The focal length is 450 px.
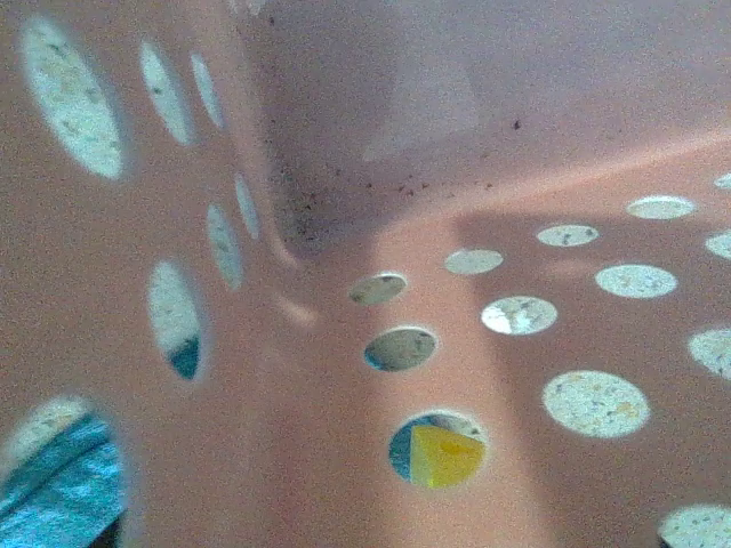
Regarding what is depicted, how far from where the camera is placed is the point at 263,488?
7.1cm

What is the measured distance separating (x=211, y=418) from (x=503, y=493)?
0.151 ft

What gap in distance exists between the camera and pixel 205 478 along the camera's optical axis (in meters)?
0.07

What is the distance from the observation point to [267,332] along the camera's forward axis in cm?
10.0

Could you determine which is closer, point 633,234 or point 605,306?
point 605,306

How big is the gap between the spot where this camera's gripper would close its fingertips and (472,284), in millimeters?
41

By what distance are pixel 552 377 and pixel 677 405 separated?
1.7cm

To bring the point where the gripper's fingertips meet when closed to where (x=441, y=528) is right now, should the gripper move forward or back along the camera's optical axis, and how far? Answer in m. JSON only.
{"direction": "back", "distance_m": 0.033}

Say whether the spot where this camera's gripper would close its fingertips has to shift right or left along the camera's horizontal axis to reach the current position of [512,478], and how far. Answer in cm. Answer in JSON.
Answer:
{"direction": "right", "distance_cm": 1.9}

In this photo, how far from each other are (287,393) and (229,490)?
0.86 inches

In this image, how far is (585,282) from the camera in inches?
3.66

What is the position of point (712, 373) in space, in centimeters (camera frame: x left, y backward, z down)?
(-5.3, -6.9, 1.5)

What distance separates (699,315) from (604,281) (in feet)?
0.06

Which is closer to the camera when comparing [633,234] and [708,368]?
[708,368]

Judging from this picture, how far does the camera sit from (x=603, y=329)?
0.264ft

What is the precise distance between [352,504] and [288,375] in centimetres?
3.4

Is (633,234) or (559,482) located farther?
(633,234)

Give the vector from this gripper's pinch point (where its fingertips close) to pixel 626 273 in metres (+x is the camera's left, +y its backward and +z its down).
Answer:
(-0.053, 0.000, -0.036)

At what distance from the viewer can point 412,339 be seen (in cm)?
9.1

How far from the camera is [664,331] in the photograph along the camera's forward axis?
0.08 metres

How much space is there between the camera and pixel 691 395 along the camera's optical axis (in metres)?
0.07

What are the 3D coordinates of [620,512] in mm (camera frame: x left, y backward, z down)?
(-32, -57, 30)

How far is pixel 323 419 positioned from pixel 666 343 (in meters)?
0.06

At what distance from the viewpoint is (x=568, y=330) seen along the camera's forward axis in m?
0.08

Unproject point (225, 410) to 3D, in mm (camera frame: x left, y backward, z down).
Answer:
(24, -76, 22)

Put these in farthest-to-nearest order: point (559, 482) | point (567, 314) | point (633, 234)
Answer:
point (633, 234) > point (567, 314) > point (559, 482)

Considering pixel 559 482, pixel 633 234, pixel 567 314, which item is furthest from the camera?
pixel 633 234
